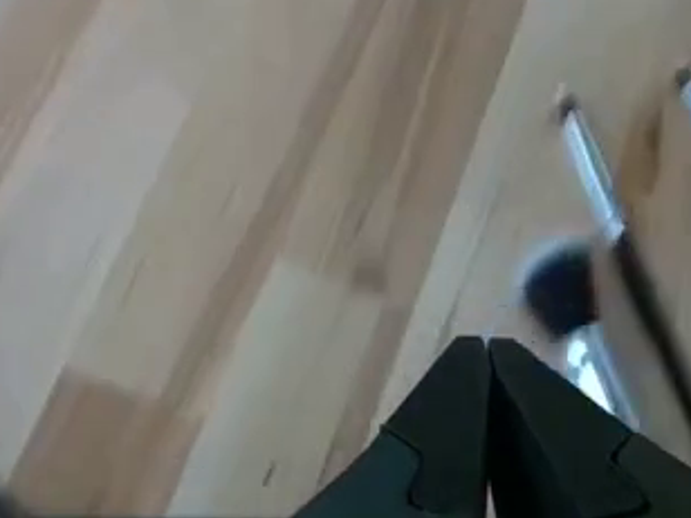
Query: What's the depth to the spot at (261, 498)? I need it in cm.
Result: 19.6 cm
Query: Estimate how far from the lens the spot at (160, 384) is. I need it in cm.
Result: 20.7 cm
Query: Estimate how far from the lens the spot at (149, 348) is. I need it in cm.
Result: 21.0 cm
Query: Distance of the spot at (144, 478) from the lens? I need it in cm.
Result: 20.1 cm
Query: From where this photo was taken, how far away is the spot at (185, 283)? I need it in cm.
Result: 21.4 cm
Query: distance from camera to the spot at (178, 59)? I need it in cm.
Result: 23.5 cm
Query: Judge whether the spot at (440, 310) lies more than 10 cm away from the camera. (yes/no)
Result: yes
